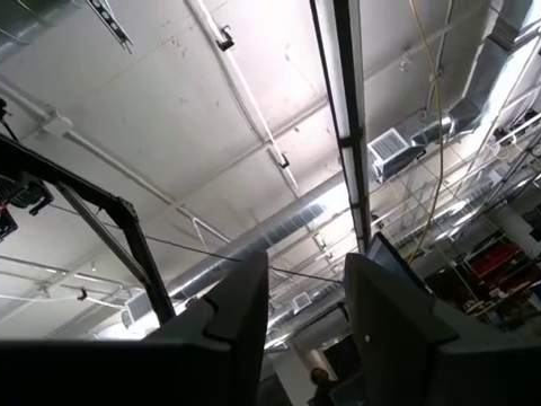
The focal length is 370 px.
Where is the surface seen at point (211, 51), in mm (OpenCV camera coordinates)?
(-388, -993, 2412)

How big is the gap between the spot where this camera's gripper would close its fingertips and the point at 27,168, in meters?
0.762

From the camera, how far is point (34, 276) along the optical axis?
3.304 meters

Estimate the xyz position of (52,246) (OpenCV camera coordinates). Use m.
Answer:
(-1.859, 0.370, 3.129)

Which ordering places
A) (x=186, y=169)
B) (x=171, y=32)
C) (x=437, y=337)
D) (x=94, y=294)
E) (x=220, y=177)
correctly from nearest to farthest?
(x=437, y=337)
(x=171, y=32)
(x=186, y=169)
(x=220, y=177)
(x=94, y=294)

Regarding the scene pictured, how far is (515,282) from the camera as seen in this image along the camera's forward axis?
18.408ft

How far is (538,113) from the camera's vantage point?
522.7 cm

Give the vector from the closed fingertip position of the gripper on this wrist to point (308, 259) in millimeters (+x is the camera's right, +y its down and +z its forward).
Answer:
(575, 865, 5602)

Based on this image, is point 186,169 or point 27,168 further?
point 186,169

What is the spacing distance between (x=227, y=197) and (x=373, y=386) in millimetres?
3723

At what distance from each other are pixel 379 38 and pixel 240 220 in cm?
231.4

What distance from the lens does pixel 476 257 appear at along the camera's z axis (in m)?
5.886

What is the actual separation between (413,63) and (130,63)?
257.3cm

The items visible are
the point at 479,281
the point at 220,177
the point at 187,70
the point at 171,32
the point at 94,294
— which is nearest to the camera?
the point at 171,32

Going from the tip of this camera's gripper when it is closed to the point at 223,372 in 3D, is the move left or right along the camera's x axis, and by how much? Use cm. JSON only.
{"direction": "left", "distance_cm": 1.8}

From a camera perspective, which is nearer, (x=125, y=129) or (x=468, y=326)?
(x=468, y=326)

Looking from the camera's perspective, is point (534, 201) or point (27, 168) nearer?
point (27, 168)

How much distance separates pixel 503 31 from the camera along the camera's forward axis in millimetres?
3511

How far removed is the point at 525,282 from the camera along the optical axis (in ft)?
18.273

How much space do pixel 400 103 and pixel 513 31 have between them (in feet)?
3.827

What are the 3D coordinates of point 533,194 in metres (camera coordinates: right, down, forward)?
(4.346, -0.140, 5.979)

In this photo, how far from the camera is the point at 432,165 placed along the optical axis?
5.203 metres

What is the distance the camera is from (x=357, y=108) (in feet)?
6.865

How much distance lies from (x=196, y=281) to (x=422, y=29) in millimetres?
3344

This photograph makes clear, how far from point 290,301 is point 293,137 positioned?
3258 millimetres

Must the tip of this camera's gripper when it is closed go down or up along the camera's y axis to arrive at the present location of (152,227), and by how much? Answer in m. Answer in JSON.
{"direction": "down", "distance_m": 0.215}

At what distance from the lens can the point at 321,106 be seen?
3369 millimetres
